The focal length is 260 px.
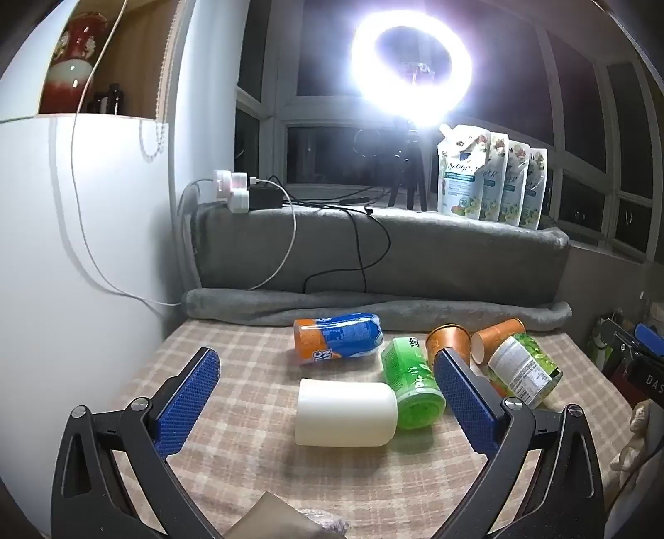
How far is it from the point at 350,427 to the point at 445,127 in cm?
61.5

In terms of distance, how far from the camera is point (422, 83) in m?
0.41

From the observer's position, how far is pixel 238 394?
11.53 inches

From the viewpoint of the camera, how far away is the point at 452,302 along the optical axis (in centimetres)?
43.6

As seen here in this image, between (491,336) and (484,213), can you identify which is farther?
(484,213)

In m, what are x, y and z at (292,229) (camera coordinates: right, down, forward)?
(-0.060, -0.082, 0.437)

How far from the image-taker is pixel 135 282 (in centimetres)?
35.6

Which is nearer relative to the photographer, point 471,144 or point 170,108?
point 170,108

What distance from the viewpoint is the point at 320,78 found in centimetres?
92.9

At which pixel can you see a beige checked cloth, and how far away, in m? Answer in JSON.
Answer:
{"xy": [233, 464], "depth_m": 0.196}

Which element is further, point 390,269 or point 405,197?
point 405,197

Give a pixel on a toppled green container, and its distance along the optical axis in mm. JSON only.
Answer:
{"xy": [411, 384], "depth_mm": 247}

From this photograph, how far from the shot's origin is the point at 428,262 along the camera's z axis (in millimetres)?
437

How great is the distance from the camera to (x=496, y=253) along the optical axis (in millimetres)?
416

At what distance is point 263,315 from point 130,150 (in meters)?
0.38

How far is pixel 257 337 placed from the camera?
0.41 metres

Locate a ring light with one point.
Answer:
(411,71)

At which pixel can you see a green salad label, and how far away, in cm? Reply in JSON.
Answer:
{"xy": [525, 371], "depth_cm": 23.2}

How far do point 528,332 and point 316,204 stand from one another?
508mm

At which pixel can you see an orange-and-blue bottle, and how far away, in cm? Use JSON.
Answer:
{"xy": [338, 338], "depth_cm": 34.2}

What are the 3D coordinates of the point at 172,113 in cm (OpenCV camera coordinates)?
(-31.3, -32.9, 37.0)

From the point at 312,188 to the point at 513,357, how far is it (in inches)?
43.32

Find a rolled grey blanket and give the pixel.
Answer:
[374,309]
